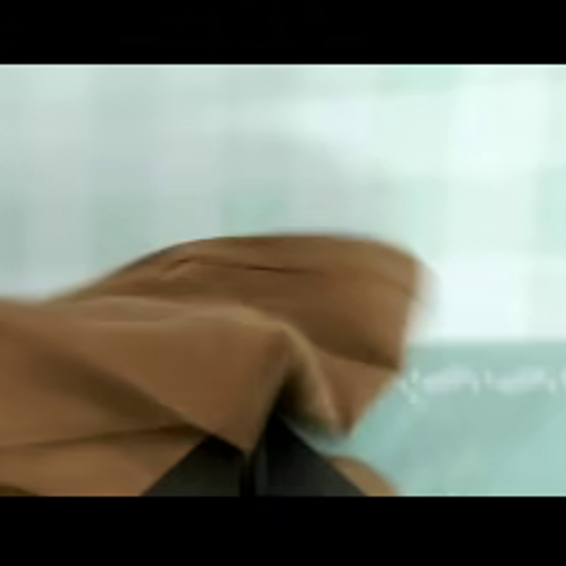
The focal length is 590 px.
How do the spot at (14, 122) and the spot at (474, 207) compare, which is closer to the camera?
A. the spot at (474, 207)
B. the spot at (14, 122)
A.
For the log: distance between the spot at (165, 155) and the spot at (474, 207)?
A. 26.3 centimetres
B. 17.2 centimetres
B.
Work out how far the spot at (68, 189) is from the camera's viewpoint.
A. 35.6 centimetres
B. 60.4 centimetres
A.
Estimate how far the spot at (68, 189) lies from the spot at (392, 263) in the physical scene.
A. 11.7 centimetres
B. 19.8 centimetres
B.
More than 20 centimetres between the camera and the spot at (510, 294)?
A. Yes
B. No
A.
